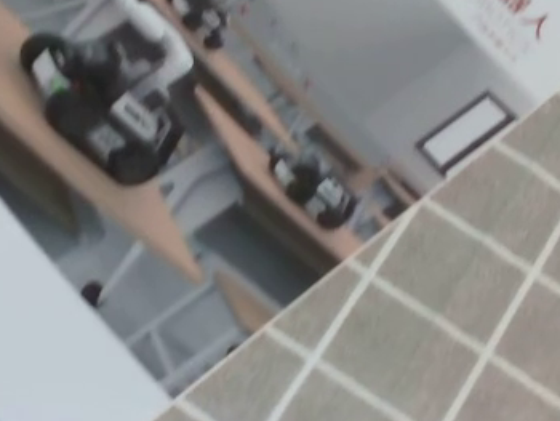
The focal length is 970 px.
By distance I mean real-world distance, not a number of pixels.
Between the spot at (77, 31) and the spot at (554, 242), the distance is 18.3 cm.
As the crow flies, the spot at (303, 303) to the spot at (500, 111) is 11.4 cm.
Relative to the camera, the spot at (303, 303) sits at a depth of 31.9 cm.
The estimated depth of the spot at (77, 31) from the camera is 33.1 cm.
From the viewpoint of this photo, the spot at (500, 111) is 37.5 cm away.
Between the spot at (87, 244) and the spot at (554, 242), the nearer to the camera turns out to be the spot at (87, 244).
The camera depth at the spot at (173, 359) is 29.7 cm.
